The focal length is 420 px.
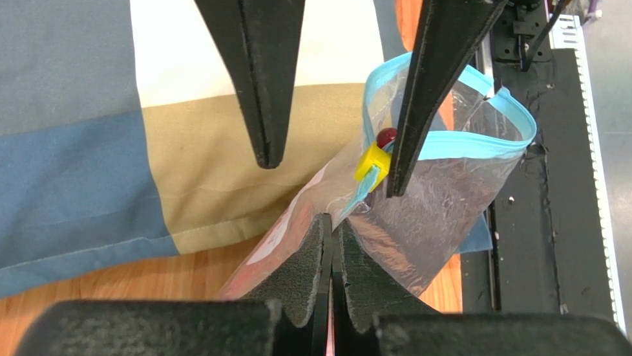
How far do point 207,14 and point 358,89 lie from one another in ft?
0.769

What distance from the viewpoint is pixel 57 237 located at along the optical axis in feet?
1.118

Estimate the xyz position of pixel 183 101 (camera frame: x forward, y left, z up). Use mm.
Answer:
(316, 98, 57)

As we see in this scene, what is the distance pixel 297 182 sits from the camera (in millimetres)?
345

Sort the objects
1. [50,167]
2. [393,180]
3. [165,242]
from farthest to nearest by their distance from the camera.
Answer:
[165,242]
[50,167]
[393,180]

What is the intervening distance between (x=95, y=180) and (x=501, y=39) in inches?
18.03

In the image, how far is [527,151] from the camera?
0.460m

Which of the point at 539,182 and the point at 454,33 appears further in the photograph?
the point at 539,182

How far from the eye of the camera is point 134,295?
417 millimetres

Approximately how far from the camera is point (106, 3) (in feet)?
1.029

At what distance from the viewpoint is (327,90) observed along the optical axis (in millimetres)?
330

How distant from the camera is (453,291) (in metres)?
0.423

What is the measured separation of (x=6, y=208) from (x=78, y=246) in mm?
64

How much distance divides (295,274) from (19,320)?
43.7cm

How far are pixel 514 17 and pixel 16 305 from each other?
24.60 inches

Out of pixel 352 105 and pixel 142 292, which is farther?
pixel 142 292

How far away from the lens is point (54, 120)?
30.2 centimetres

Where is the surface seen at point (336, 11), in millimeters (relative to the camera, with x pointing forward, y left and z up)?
(346, -17, 138)

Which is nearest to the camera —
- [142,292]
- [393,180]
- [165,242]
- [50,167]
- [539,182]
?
[393,180]

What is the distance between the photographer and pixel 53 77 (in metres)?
0.302

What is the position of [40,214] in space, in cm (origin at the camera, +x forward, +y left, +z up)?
(32.1, 20.6, -2.7)

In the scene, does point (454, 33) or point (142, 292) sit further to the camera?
point (142, 292)

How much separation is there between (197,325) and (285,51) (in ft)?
0.402
